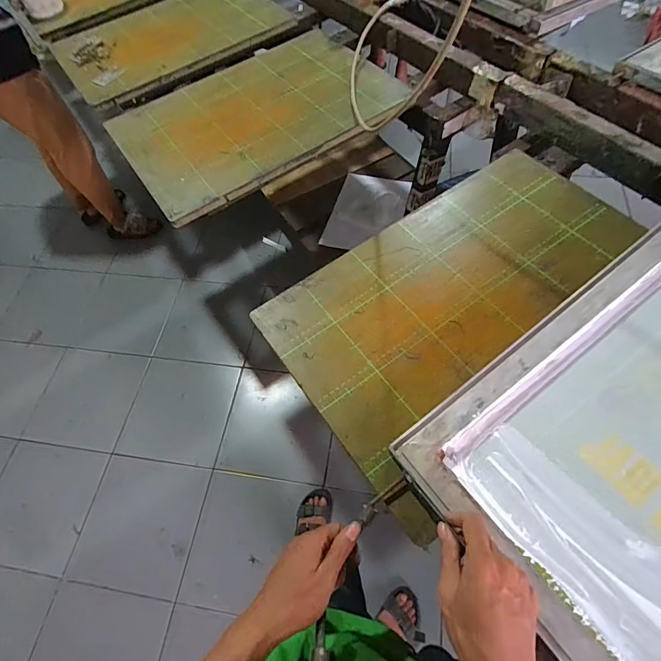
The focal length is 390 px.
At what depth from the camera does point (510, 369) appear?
1.673ft

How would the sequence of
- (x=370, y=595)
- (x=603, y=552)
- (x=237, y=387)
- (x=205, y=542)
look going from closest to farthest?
(x=603, y=552), (x=370, y=595), (x=205, y=542), (x=237, y=387)

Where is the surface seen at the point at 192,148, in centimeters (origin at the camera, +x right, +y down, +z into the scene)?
(-31.0, -40.8, 88.2)

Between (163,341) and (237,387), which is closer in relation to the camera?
(237,387)

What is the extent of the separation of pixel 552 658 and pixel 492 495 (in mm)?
153

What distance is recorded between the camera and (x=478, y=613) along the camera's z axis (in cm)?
34.3

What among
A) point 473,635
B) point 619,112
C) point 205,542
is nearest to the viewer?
point 473,635

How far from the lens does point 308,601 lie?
38.2cm

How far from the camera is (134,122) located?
3.203 feet

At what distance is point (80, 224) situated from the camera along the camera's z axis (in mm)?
2250

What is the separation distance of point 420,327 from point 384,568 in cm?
98.9

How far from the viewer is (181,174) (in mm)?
829

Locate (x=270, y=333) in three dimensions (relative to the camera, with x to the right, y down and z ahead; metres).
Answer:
(-0.093, 0.005, 0.615)

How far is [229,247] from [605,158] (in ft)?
5.688

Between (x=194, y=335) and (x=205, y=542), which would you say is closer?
(x=205, y=542)

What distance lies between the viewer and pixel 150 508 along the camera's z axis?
4.756 feet

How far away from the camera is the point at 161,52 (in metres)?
1.169

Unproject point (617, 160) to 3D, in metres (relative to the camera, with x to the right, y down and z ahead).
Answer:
(0.533, -0.315, 0.731)

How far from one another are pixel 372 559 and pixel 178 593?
66.2 cm

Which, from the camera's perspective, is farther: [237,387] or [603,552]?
[237,387]

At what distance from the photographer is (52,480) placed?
1.531 m

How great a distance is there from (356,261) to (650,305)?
427 mm

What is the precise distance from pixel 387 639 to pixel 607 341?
19.25 inches
